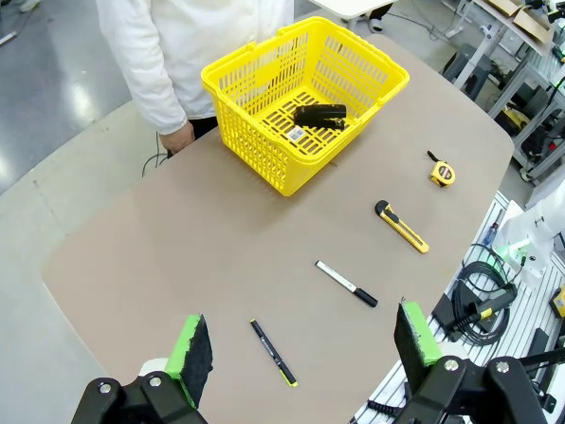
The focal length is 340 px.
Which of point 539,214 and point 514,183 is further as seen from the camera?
point 514,183

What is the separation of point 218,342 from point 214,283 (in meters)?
0.104

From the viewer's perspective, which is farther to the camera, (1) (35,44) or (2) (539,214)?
(1) (35,44)

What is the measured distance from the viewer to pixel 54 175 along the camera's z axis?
58.69 inches

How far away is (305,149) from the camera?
2.399 feet

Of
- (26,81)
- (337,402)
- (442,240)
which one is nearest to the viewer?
(337,402)

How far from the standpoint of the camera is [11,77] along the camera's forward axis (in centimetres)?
174.9

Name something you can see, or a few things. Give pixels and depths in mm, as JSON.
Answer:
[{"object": "yellow-and-black utility knife", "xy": [402, 226], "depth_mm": 684}, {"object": "black cap", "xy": [365, 297], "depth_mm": 605}, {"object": "yellow basket", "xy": [307, 100], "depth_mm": 800}, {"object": "yellow-and-black tape measure", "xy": [442, 173], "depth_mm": 761}]

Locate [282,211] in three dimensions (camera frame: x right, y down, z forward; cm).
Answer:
(0.1, -0.2, 66.3)

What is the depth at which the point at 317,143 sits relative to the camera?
2.440 feet

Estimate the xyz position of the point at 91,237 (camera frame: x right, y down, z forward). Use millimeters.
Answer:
(-357, 48, 574)

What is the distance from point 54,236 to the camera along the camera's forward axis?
1.360 meters

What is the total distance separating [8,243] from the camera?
1.290m

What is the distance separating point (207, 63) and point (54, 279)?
51.6 cm

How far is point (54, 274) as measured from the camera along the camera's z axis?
1.737 feet

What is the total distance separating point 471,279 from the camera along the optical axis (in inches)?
32.70

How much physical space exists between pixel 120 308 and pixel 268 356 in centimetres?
26.6

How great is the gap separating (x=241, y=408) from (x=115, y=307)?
0.273 meters
